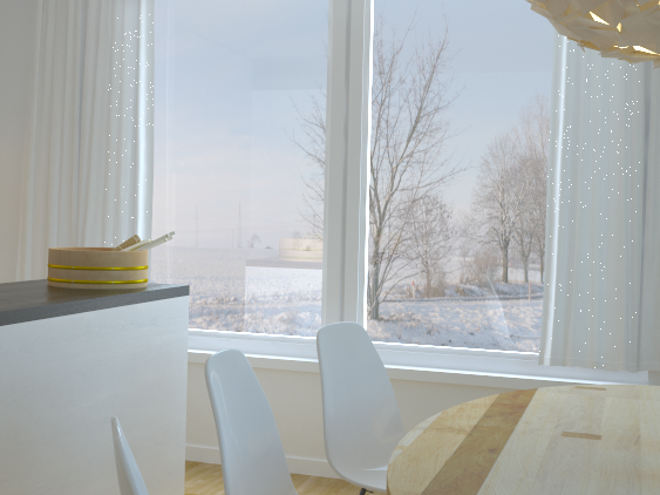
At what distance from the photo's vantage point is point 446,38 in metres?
4.87

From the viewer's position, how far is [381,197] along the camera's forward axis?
16.3ft

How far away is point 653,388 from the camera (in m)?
3.34

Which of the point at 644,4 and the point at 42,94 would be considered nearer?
the point at 644,4

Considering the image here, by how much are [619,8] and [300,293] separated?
3.08 metres

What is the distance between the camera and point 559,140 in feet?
15.1

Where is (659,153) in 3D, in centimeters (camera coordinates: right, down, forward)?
(137, -40, 448)

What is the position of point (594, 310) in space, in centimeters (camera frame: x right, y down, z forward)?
(111, 26, 451)

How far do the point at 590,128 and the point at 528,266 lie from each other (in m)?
0.68

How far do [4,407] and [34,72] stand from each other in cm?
288

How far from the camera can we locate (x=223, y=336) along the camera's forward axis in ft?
17.0

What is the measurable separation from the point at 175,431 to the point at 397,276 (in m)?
1.47

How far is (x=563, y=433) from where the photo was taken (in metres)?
2.59

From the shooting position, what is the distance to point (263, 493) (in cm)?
260

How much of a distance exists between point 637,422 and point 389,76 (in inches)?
101

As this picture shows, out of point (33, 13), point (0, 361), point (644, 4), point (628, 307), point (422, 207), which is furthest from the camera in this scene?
point (33, 13)

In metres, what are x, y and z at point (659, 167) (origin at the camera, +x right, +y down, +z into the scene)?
(1.37, -0.34, 4.48)

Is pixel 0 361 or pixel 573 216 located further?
pixel 573 216

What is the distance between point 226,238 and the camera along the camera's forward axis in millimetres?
5193

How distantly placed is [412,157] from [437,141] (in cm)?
14

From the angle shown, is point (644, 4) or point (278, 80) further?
point (278, 80)

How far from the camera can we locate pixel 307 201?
5072mm

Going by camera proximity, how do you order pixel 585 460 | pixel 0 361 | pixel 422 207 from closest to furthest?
pixel 585 460, pixel 0 361, pixel 422 207
